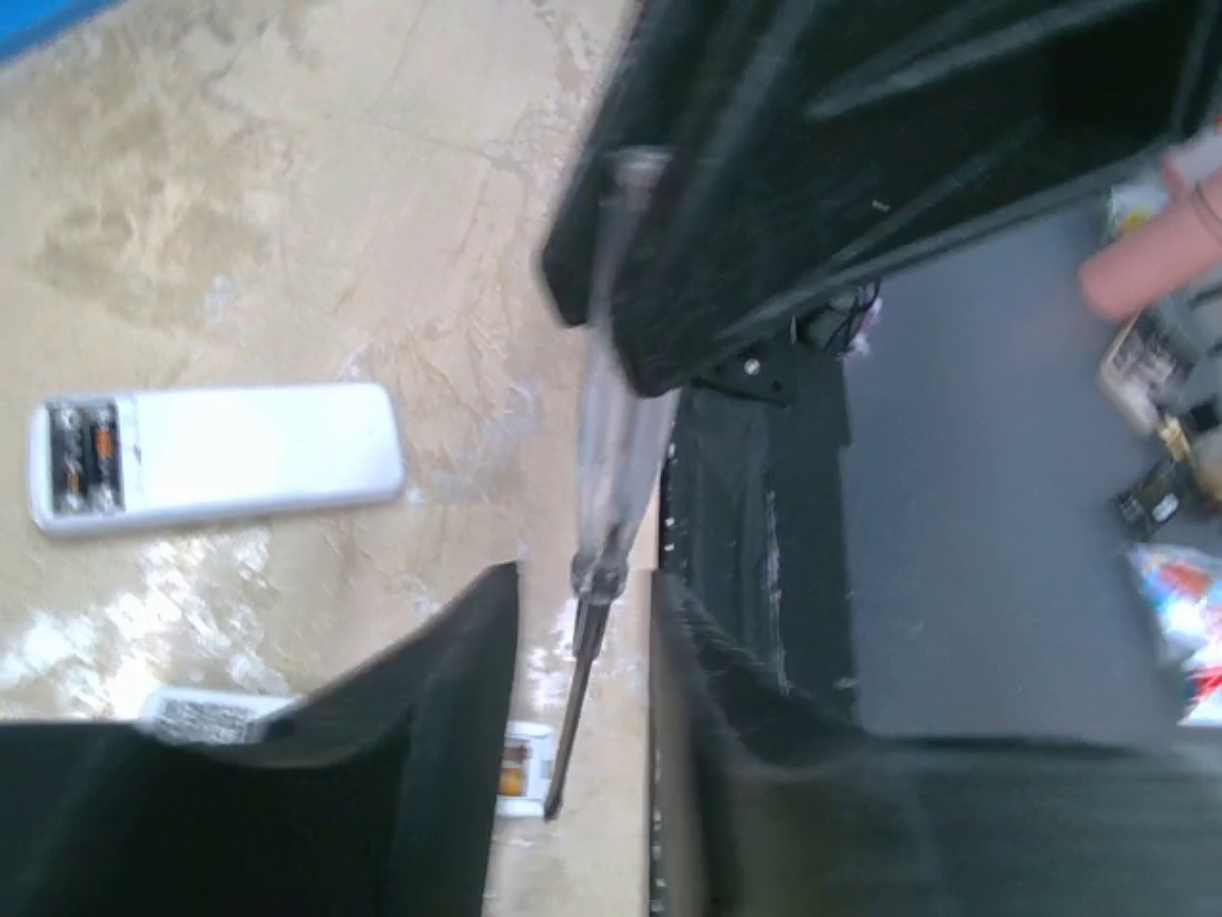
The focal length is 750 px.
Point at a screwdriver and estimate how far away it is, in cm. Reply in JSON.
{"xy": [621, 428], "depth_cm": 10.5}
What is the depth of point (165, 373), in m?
0.312
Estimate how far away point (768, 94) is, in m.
0.079
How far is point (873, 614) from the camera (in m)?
0.412
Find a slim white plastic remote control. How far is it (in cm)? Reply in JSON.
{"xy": [121, 459], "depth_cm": 27.9}
